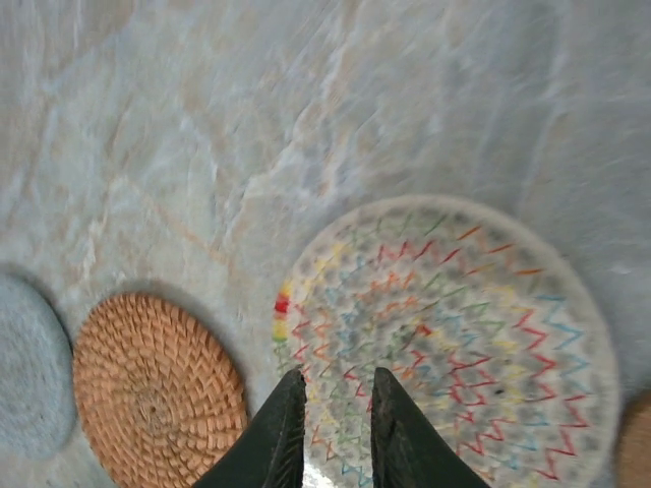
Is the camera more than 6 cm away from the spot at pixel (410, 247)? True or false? True
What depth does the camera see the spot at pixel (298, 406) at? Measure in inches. 3.1
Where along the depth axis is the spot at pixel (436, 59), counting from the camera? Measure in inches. 4.6
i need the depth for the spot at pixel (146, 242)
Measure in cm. 17.6
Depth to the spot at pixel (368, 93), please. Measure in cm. 12.7
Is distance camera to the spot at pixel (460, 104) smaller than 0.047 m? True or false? False
